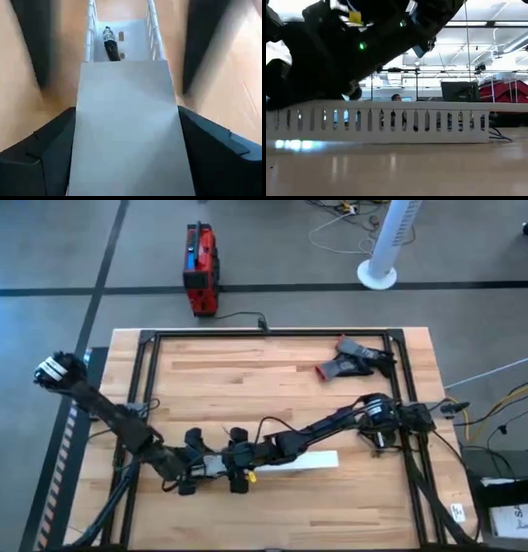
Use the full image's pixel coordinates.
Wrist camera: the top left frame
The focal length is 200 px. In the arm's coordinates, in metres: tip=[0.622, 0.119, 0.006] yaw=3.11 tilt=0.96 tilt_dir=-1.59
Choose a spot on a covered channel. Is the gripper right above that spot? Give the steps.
Covered channel: at (126, 114)
Spot straight below the gripper: (133, 118)
Error right in the image ≈ -0.004 m
Error up in the image ≈ -0.006 m
Image right, in the arm's axes = (cos(yaw), sin(yaw)) = (cos(3.11), sin(3.11)) = (-1.000, 0.032)
Image up, in the arm's axes = (-sin(yaw), cos(yaw)) = (-0.032, -1.000)
Move = error right × image right + error up × image up = -0.004 × (-1.000, 0.032) + (-0.006) × (-0.032, -1.000) = (0.004, 0.006) m
Goal = tip + move = (0.622, 0.119) + (0.004, 0.006) = (0.626, 0.125) m
Length of the move = √(0.004² + 0.006²) = 0.007 m
Lined up (within 0.02 m)? 0.007 < 0.02, so yes
